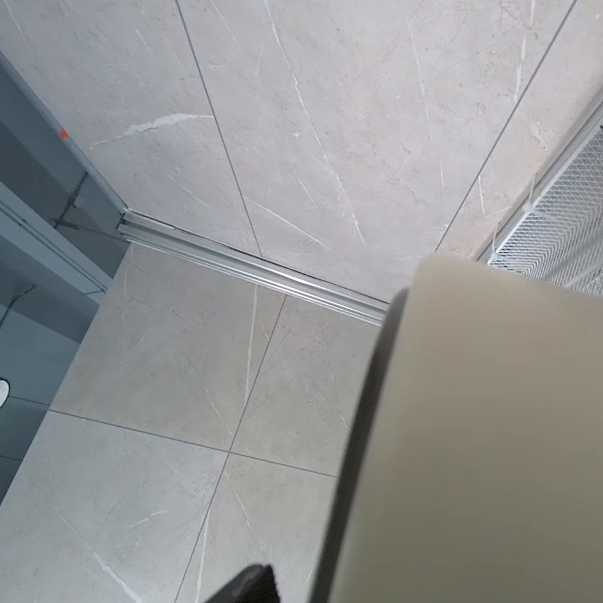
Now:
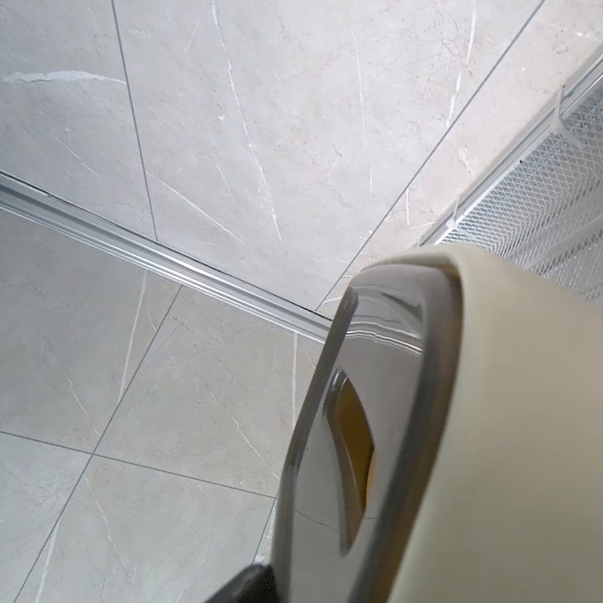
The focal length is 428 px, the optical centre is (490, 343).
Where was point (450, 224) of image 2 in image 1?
[526, 208]
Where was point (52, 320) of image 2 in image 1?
[188, 337]
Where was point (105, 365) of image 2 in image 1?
[232, 373]
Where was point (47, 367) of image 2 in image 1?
[188, 379]
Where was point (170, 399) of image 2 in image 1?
[286, 401]
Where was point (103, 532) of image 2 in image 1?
[244, 520]
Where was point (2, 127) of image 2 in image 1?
[131, 174]
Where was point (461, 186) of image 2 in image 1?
[536, 165]
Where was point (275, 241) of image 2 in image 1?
[360, 245]
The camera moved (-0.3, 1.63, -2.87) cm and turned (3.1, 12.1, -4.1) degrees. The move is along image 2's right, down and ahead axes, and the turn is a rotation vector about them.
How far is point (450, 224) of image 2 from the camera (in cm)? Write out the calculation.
Match in image 1: (526, 208)
Lens distortion: small, but non-square pixels can throw off triangulation
Estimated depth ≈ 43.1 cm
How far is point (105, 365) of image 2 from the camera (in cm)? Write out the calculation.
Match in image 1: (232, 373)
Lens distortion: small
Corrected for the turn = (232, 373) rotated by (-3.1, -12.1, 4.1) degrees = (84, 378)
Disparity in x = 84 - 105 = -21 px
Pixels from centre = 84 - 490 = -406 px
Depth = (focal length * move right - pixels from centre * move ahead) / disparity = (428 * (-0.3) - (-406) * (-2.87)) / (-21) = (-128.4 - 1165.22) / (-21) = -1293.62 / (-21) = 61.6 cm
